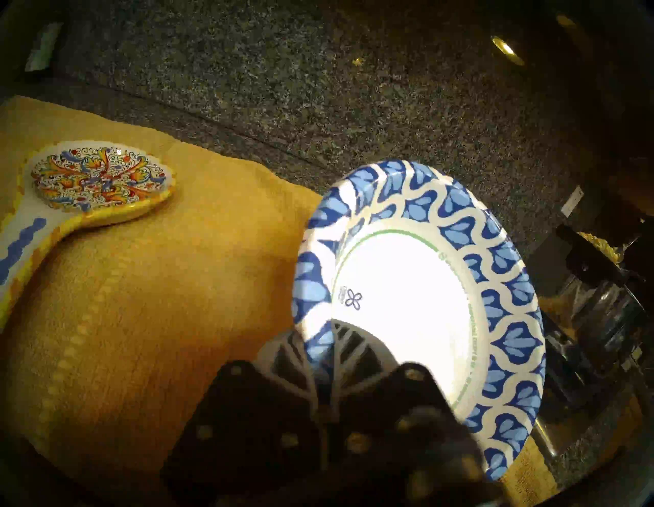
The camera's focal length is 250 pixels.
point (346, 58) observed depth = 0.426 meters.
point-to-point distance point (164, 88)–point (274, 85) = 0.210 meters.
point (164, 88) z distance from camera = 0.399 meters.
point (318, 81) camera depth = 0.444 meters.
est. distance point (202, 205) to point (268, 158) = 0.268 meters.
